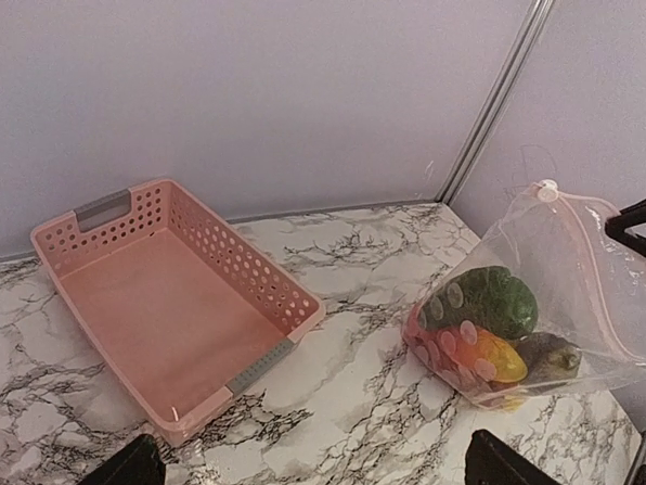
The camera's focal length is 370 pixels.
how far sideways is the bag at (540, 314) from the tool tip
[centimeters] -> 20.2 cm right.
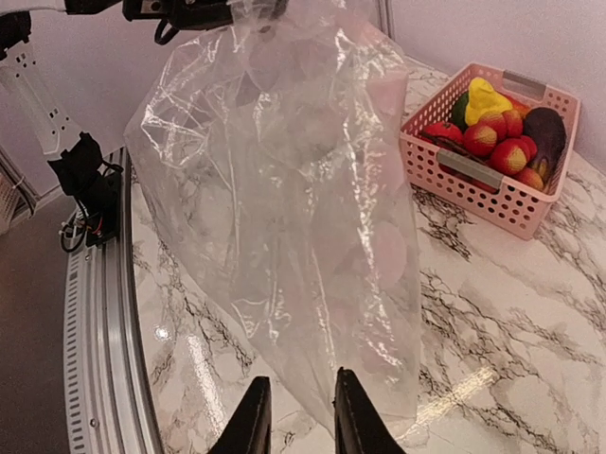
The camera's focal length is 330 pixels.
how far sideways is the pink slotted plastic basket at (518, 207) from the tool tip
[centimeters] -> 24.7 cm right.
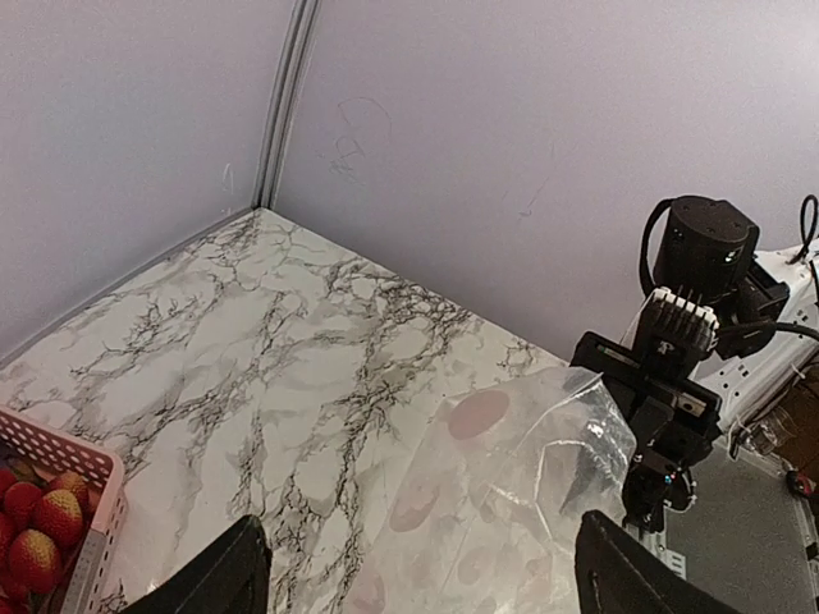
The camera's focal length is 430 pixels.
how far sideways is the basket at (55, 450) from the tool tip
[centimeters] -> 30.0 cm left.
